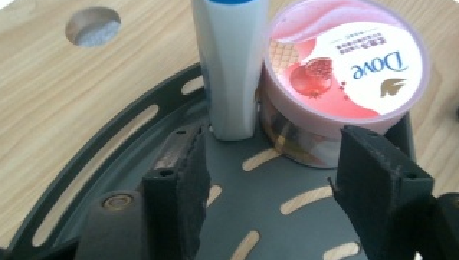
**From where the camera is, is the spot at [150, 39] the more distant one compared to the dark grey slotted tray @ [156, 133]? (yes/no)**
yes

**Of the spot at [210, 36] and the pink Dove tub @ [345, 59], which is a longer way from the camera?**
the pink Dove tub @ [345, 59]

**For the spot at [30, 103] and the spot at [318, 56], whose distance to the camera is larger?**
the spot at [30, 103]

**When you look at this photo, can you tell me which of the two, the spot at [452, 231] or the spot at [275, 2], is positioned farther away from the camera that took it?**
the spot at [275, 2]

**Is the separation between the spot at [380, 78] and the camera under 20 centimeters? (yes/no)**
yes

